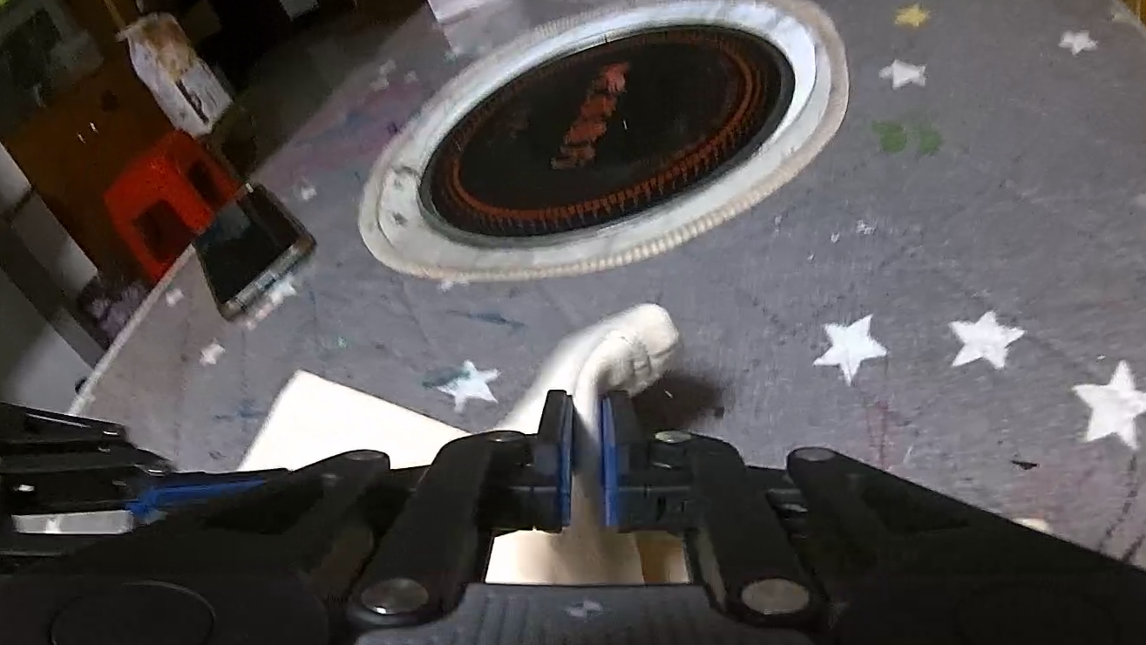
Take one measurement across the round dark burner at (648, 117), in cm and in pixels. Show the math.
Actual span ~ 23.4 cm
Edges: (420, 197), (789, 68)
Span in the image = sqrt((789 - 420)**2 + (197 - 68)**2) = 391 px
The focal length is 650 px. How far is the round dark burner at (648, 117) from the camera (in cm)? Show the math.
Depth = focal length * actual span / span in the image = 650 * 23.4 / 391 = 38.9 cm
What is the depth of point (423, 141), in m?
0.450
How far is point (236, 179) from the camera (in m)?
1.999
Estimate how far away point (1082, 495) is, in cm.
13.1
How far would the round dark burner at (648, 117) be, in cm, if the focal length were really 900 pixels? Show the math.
Depth = focal length * actual span / span in the image = 900 * 23.4 / 391 = 53.9 cm
